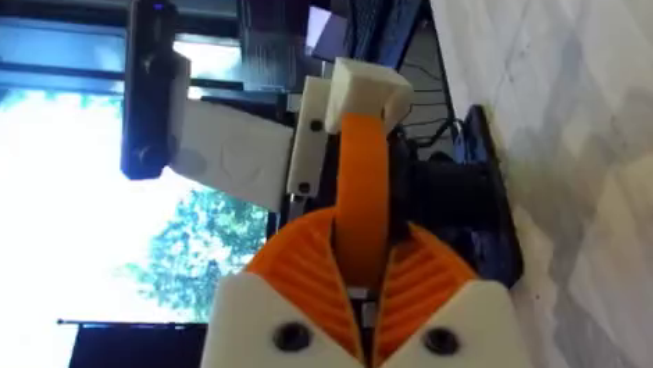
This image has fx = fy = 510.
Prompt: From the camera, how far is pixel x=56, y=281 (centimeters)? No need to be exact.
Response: Around 241 centimeters

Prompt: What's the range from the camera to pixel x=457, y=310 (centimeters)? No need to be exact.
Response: Around 15 centimeters

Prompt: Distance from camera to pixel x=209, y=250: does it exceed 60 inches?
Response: Yes

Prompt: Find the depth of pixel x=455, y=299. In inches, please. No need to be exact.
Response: Around 6 inches

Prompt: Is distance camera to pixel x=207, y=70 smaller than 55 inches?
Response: No

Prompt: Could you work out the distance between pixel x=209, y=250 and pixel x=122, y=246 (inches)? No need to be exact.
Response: Around 16 inches

